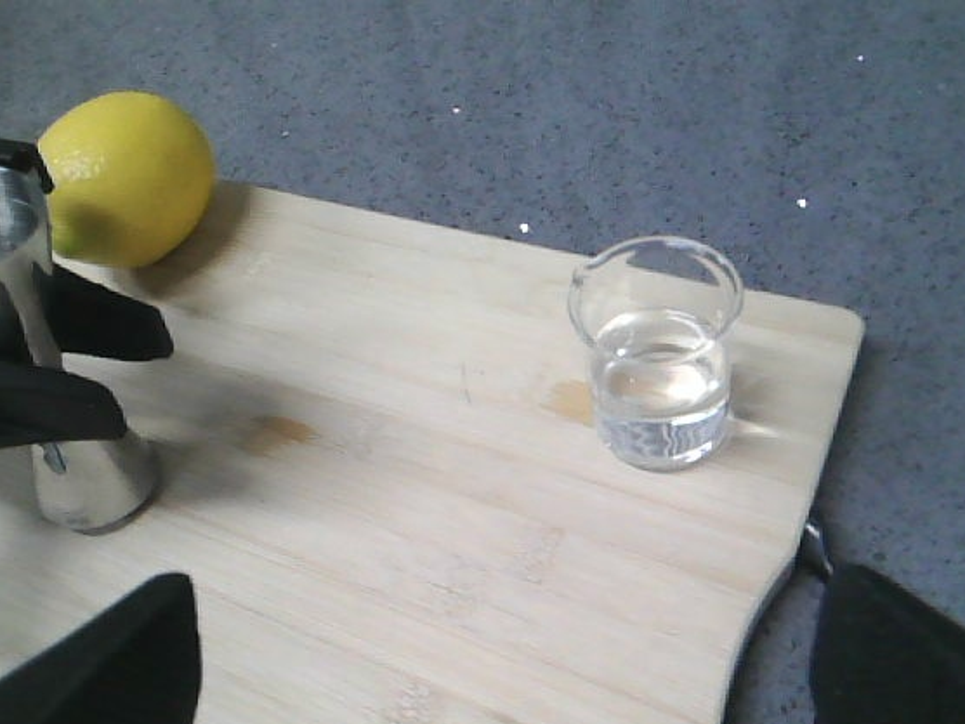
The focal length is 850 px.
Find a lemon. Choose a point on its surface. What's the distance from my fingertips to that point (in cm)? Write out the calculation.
Where the fingertips would meet: at (525, 629), depth ≈ 11.7 cm
Lemon: at (129, 157), depth ≈ 33.0 cm
Forward = object depth − fingertip depth = 33.0 − 11.7 = 21.3 cm
Right of the fingertips ≈ -15.1 cm
Down from the fingertips ≈ -12.5 cm
Distance = √(forward² + right² + down²) = √(21.3² + (-15.1)² + (-12.5)²) = 28.9 cm
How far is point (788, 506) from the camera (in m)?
0.26
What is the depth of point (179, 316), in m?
0.35
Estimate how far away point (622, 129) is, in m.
0.41
